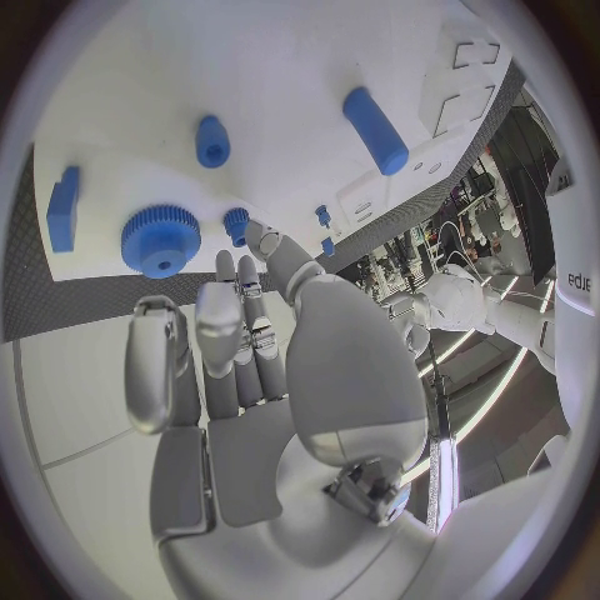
what depth is pixel (x=338, y=171) at
In millimetres, please. Leave out the unit. 136
what depth is pixel (x=324, y=229) at
In millimetres, please. Leave out the unit. 244
what depth is pixel (x=206, y=195) at
In millimetres, please. Leave out the unit. 99
what depth is pixel (x=224, y=229) at
In millimetres, please. Leave out the unit. 143
what depth is pixel (x=343, y=215) at
In millimetres, please. Leave out the unit. 222
what depth is pixel (x=381, y=219) at
In millimetres, please. Leave out the unit. 317
the depth at pixel (x=158, y=166)? In millimetres, please. Leave out the unit. 61
